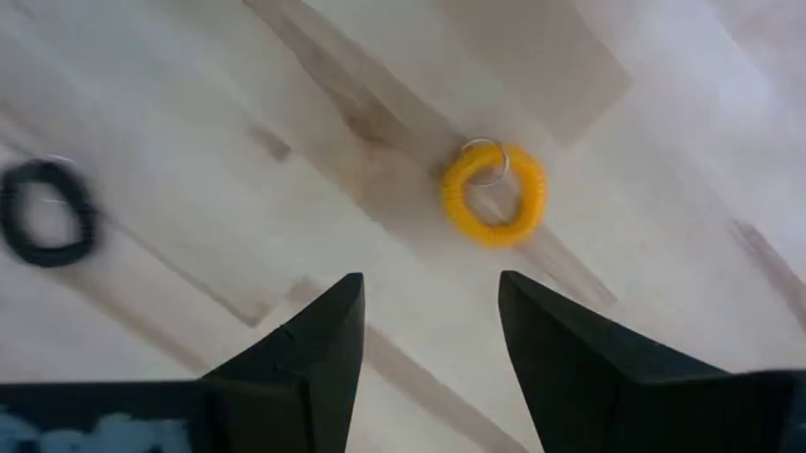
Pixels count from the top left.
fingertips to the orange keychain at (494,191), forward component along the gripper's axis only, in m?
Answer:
0.10 metres
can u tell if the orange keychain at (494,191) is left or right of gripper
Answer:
right
